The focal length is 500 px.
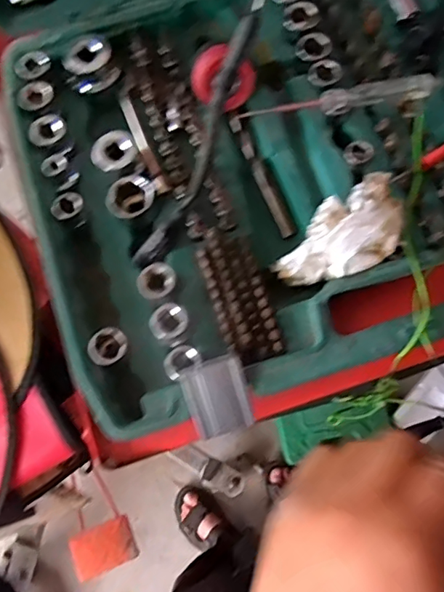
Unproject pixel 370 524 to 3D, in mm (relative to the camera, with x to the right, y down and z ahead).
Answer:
(56, 85, 182)

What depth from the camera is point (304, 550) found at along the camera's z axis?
0.19 meters

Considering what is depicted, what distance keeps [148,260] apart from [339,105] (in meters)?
0.18

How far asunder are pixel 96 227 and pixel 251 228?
0.12m

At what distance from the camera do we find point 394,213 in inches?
13.47

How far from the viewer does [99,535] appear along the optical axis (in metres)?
0.95

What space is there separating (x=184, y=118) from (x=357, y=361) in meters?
0.23

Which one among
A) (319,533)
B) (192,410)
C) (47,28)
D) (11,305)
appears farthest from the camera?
(47,28)

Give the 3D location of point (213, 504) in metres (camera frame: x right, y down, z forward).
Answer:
(-0.022, 0.532, 1.253)

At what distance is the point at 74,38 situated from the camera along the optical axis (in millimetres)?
408

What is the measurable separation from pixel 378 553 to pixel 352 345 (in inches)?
6.92

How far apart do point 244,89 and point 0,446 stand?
315mm

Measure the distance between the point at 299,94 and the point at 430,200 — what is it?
0.13 meters

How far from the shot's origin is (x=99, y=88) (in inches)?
16.44

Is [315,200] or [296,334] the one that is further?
[315,200]

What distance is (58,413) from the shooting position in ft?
1.18

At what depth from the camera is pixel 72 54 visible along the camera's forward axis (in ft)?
1.32

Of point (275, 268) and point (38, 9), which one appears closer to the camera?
point (275, 268)

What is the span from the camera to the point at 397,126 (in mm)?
382

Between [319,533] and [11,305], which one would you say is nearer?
[319,533]

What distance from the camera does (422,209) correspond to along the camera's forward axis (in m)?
0.38

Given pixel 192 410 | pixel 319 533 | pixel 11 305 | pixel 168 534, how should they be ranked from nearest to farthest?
1. pixel 319 533
2. pixel 192 410
3. pixel 11 305
4. pixel 168 534

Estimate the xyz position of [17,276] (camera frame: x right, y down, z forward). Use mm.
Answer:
(-147, -13, 365)
